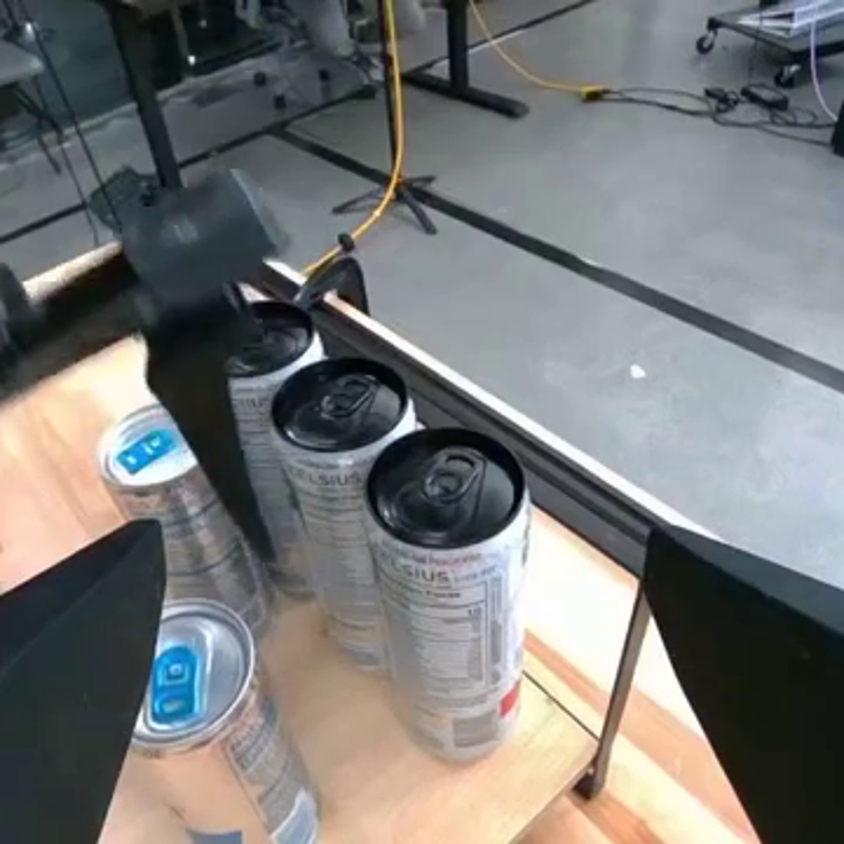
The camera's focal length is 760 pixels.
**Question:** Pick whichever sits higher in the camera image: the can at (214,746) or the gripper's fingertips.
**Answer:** the gripper's fingertips

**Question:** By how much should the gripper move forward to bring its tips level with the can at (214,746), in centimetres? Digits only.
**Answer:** 9.1

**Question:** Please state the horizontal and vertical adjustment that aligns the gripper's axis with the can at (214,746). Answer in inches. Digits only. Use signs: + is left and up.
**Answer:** 2.1, -4.9

